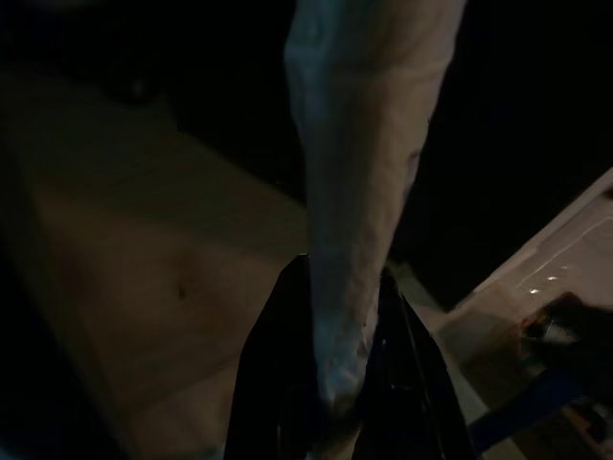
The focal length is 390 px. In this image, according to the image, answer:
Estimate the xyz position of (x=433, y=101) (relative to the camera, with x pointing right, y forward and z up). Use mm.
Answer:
(19, 60, 20)

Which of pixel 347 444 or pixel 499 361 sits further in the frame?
pixel 499 361

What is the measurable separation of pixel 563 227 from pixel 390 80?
1.48 metres

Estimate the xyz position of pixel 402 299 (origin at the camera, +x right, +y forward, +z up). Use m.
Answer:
(0.019, 0.080, -0.014)

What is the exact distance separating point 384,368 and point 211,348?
828mm

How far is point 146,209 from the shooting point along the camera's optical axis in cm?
87.1

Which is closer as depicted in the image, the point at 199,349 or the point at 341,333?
the point at 341,333

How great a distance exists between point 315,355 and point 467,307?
1088 mm

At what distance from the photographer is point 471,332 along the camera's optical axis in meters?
0.99

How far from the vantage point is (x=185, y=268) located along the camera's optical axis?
846 millimetres

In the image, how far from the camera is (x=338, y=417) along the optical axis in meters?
0.07

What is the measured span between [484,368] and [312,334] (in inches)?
38.34

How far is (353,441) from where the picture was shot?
6.9cm

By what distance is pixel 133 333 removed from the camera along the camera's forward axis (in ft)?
2.65

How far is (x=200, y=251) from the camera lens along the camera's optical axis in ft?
2.83

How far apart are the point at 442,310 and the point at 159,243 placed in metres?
0.72

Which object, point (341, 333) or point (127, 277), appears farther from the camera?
point (127, 277)

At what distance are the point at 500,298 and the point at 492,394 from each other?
344 mm

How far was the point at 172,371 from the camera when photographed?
814 millimetres

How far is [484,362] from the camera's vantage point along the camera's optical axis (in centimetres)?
91.6

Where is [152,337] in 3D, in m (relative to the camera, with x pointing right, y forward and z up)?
(-0.328, 0.814, -0.227)
